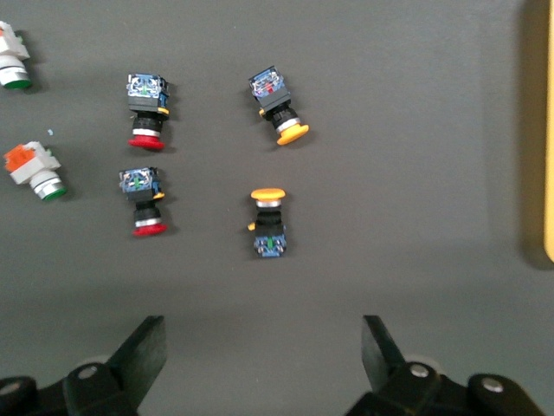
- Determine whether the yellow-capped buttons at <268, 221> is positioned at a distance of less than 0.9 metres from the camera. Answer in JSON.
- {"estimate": true}
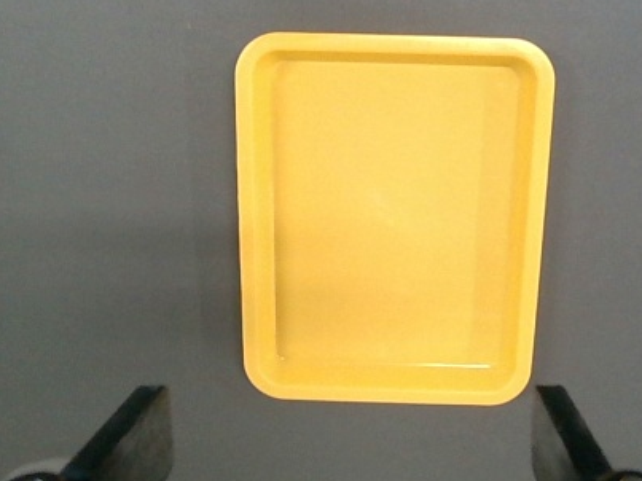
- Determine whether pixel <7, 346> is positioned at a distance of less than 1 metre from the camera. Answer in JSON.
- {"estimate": true}
